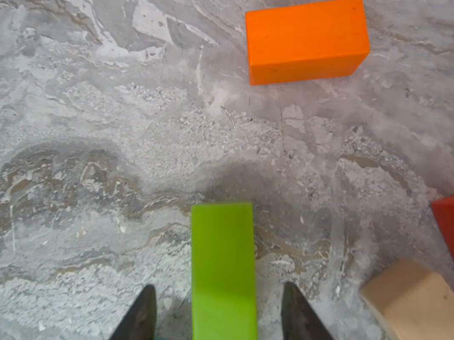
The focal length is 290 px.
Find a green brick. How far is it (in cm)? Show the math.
Pixel: (225, 320)
Endpoints: (192, 280), (255, 278)
Size in pixels = sqrt((255 - 192)^2 + (280 - 278)^2) = 63 px
Physical size ≈ 3.0 cm
Distance = focal length * physical size / size in pixels = 290 * 3.0 / 63 = 13.8 cm
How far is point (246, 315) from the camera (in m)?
0.131
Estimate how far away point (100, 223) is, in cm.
17.4
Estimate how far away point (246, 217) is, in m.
0.137
